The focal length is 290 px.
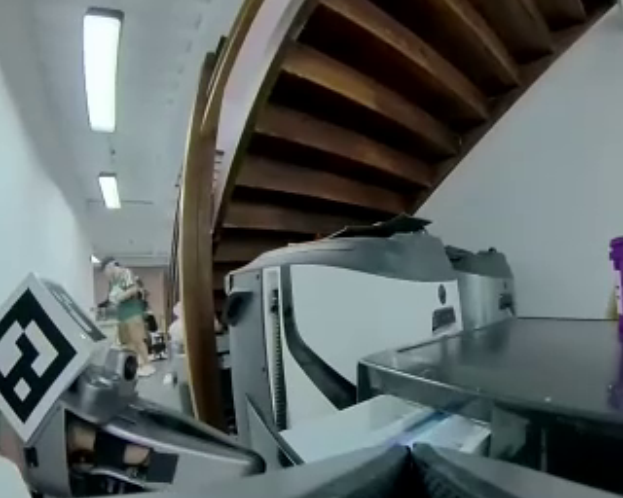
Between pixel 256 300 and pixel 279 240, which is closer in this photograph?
pixel 256 300

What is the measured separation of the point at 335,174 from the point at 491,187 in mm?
919

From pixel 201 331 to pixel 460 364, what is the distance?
56.96 inches

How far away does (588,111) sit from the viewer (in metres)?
1.035

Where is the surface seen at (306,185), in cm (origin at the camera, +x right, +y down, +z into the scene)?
(-3.2, -34.0, 164.2)

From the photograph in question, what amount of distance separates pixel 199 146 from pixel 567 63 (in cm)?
205.1

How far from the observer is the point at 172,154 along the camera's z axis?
327.0 cm

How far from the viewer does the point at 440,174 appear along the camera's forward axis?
1.779 metres

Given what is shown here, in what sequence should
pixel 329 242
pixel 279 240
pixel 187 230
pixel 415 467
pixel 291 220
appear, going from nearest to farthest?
pixel 415 467, pixel 329 242, pixel 187 230, pixel 291 220, pixel 279 240

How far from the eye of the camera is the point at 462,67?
1.313m

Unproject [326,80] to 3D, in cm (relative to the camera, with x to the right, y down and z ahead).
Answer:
(2.6, -70.0, 120.1)

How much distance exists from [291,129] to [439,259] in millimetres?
952

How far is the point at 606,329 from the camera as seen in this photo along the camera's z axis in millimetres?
323

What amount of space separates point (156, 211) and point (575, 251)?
546.6 centimetres

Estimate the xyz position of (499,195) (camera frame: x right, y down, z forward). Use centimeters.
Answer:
(104.0, -35.0, 145.1)

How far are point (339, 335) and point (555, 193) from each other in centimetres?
140.1

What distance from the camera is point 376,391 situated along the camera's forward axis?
1.060 ft

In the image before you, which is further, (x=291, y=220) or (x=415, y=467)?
(x=291, y=220)

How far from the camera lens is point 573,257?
3.528 ft

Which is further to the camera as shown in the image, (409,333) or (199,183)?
(199,183)

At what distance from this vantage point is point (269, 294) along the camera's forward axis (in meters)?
0.773

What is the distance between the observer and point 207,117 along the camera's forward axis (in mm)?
1596

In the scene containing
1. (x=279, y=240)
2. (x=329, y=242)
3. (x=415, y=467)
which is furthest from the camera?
(x=279, y=240)
